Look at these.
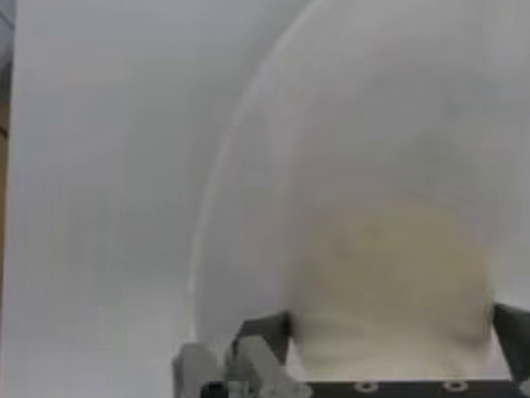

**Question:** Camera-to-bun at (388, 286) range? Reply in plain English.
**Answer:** The bun at (388, 286) sits 238 mm from the camera.

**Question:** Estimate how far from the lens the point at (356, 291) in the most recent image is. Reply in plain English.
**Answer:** Relative to the camera, the point at (356, 291) in the most recent image sits at a depth of 238 mm.

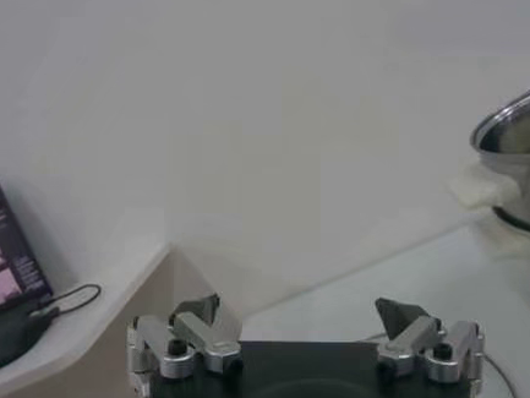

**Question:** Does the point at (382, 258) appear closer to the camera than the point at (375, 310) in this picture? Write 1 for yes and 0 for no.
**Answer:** 0

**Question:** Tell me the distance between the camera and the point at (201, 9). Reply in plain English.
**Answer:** The point at (201, 9) is at a depth of 680 mm.

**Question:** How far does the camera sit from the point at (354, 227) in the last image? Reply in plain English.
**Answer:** The depth of the point at (354, 227) in the last image is 734 mm.

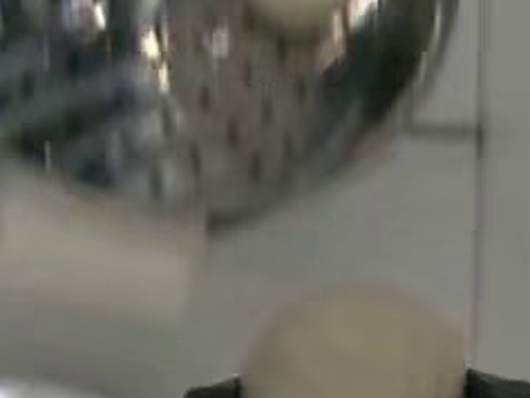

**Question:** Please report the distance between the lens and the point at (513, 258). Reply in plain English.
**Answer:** Relative to the camera, the point at (513, 258) sits at a depth of 612 mm.

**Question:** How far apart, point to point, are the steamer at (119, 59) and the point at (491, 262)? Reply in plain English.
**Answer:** The segment joining the steamer at (119, 59) and the point at (491, 262) has a length of 375 mm.

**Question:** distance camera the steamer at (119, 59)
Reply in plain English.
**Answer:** In this image, the depth of the steamer at (119, 59) is roughly 375 mm.

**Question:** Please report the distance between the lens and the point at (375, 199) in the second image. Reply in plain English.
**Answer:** The camera depth at the point at (375, 199) in the second image is 718 mm.

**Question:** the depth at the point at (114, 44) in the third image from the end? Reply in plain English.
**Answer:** Along the camera's viewing axis, the point at (114, 44) in the third image from the end is 243 mm out.

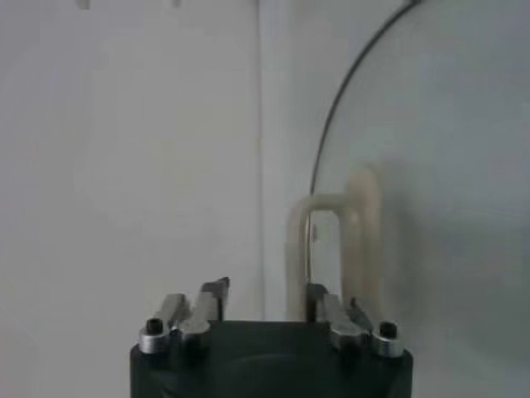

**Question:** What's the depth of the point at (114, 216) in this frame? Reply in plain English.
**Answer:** From the viewpoint of this photo, the point at (114, 216) is 500 mm away.

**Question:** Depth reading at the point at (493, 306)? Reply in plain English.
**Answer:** Measured from the camera, the point at (493, 306) is 153 mm away.

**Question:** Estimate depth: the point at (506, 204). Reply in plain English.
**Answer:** The distance between the lens and the point at (506, 204) is 147 mm.

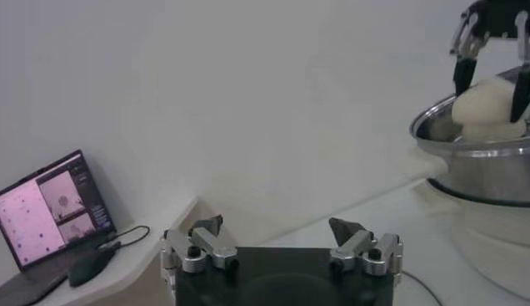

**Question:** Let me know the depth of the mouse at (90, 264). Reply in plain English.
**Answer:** From where the picture was taken, the mouse at (90, 264) is about 521 mm away.

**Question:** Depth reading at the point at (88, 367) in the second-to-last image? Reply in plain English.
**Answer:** Measured from the camera, the point at (88, 367) in the second-to-last image is 494 mm away.

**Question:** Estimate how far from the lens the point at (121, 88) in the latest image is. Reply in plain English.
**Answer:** The camera sees the point at (121, 88) in the latest image at a depth of 733 mm.

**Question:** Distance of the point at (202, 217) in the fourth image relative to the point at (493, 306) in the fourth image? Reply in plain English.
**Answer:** A straight line from the point at (493, 306) in the fourth image to the point at (202, 217) in the fourth image would be 418 mm long.

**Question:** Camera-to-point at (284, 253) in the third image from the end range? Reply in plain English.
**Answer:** Looking through the camera, the point at (284, 253) in the third image from the end is about 556 mm away.

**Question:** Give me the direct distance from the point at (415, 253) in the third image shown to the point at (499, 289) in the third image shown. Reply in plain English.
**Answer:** distance from the point at (415, 253) in the third image shown to the point at (499, 289) in the third image shown is roughly 82 mm

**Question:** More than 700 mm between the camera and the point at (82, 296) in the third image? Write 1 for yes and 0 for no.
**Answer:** 0

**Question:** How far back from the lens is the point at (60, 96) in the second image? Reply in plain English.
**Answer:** In camera coordinates, the point at (60, 96) in the second image has a depth of 747 mm.

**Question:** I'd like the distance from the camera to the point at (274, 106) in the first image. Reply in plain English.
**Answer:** The distance from the camera to the point at (274, 106) in the first image comes out to 223 mm.

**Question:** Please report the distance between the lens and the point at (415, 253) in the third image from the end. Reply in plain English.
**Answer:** The point at (415, 253) in the third image from the end is at a depth of 598 mm.

